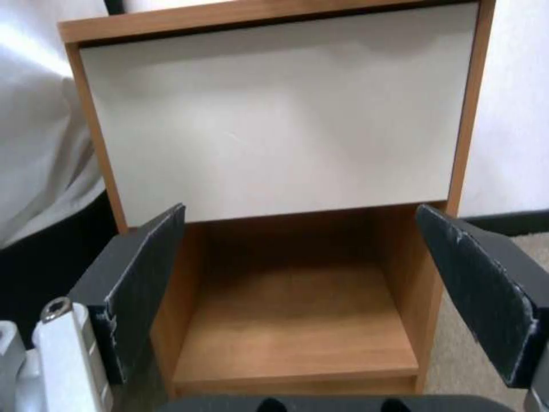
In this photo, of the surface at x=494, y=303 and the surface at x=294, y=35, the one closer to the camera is the surface at x=494, y=303.
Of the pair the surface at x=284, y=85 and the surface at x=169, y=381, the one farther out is the surface at x=169, y=381.
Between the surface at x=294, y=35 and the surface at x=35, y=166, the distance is 272 mm.
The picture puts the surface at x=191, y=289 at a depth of 510 mm.
